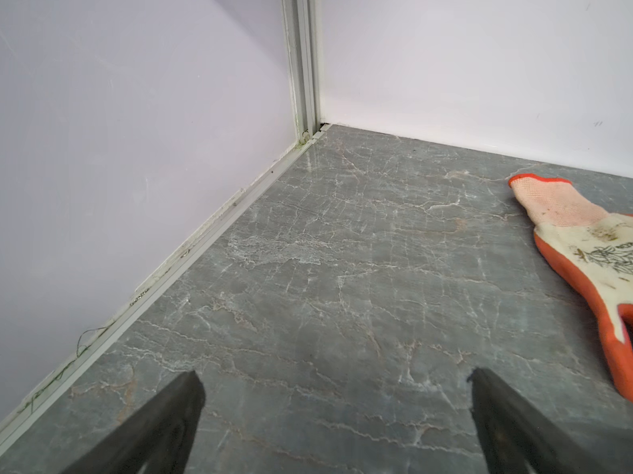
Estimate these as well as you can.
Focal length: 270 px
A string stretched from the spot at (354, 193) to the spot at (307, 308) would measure 6.0 in.
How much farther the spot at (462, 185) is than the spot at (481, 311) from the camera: 4.3 in.
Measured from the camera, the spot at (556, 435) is 2.5 in away.
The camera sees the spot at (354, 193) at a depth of 12.5 in.
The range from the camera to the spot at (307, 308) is 8.6 in.
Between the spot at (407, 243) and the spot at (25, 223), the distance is 11.5 in.
